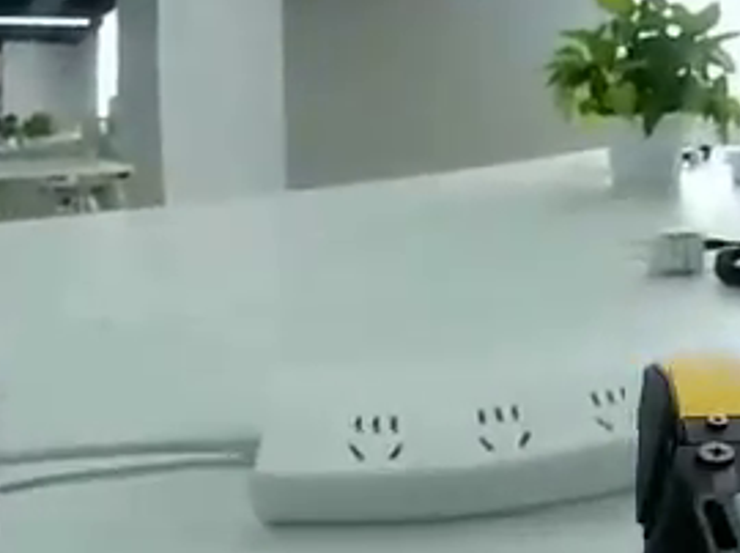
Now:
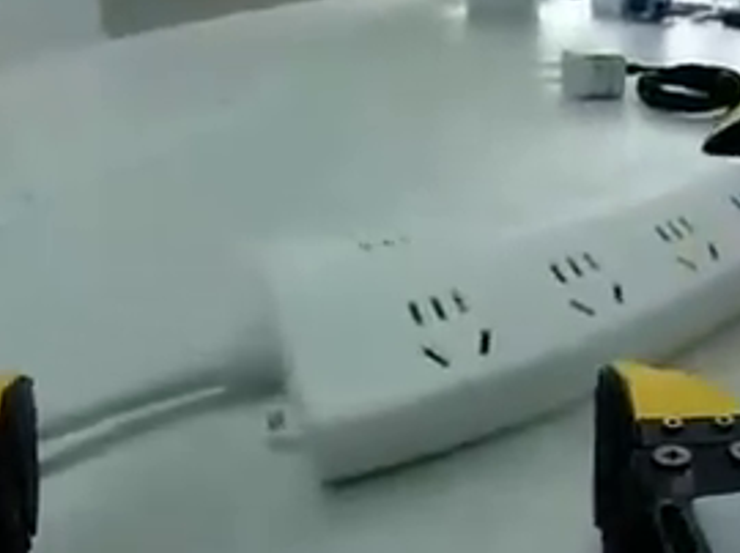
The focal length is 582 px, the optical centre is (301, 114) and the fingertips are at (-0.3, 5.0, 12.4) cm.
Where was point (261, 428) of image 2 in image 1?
[241, 484]
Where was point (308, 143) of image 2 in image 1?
[392, 301]
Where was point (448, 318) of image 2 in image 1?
[382, 433]
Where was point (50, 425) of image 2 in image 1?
[63, 451]
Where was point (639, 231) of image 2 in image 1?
[581, 390]
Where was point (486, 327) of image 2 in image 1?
[401, 444]
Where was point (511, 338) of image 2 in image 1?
[423, 455]
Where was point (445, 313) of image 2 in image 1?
[381, 429]
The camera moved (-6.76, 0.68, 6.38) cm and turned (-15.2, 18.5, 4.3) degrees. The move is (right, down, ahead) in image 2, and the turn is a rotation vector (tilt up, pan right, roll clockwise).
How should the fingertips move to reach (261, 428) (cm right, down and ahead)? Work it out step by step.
Same point in image 1: (241, 484)
Lens distortion: large, but it mostly cancels out here
Corrected for the turn = (241, 484) rotated by (15.2, -18.5, -4.3) degrees = (79, 323)
Parallax in x = 79 - 261 = -182 px
Pixels from centre = 79 - 301 = -222 px
Depth = (focal length * move right - pixels from centre * move ahead) / parallax = (582 * (-6.76) - (-222) * 6.38) / (-182) = (-3934.32 - (-1416.36)) / (-182) = -2517.96 / (-182) = 13.8 cm
Right of the camera: about -1.0 cm
Down from the camera: about 8.3 cm
Offset = (right, down, depth) - fingertips = (-1.0, 8.3, 13.8) - (-0.3, 5.0, 12.4) = (-0.7, 3.3, 1.4) cm
Between the fingers? no
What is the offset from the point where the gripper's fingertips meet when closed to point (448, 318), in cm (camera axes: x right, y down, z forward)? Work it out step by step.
Same point in image 1: (382, 433)
Lens distortion: large, but it mostly cancels out here
Corrected for the turn = (382, 433) rotated by (15.2, -18.5, -4.3) degrees = (209, 254)
Parallax in x = 209 - 448 = -239 px
Pixels from centre = 209 - 301 = -92 px
Depth = (focal length * move right - pixels from centre * move ahead) / parallax = (582 * (-6.76) - (-92) * 6.38) / (-239) = (-3934.32 - (-586.96)) / (-239) = -3347.36 / (-239) = 14.0 cm
Right of the camera: about 3.8 cm
Down from the camera: about 5.3 cm
Offset = (right, down, depth) - fingertips = (3.8, 5.3, 14.0) - (-0.3, 5.0, 12.4) = (4.1, 0.3, 1.6) cm
Between the fingers? no
